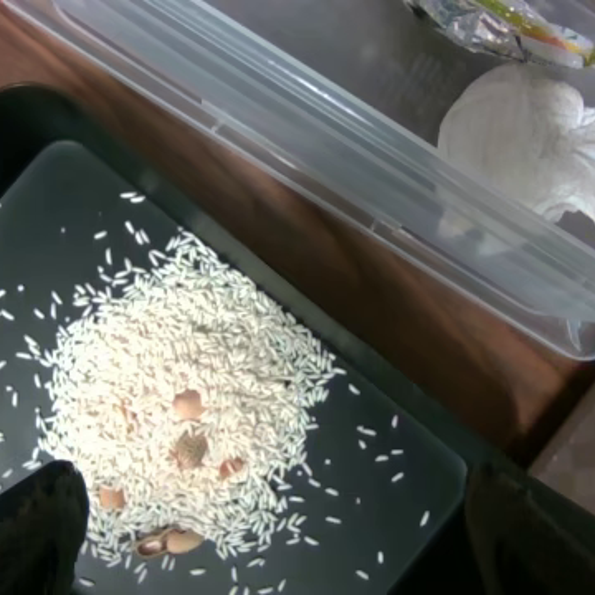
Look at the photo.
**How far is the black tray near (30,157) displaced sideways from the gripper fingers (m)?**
0.107 meters left

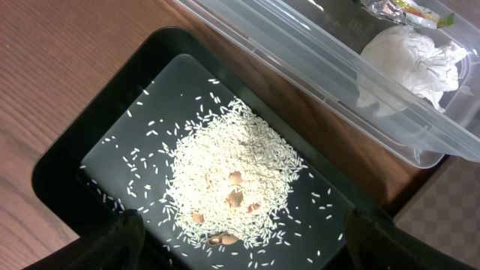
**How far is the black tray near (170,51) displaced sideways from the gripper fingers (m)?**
0.067 meters left

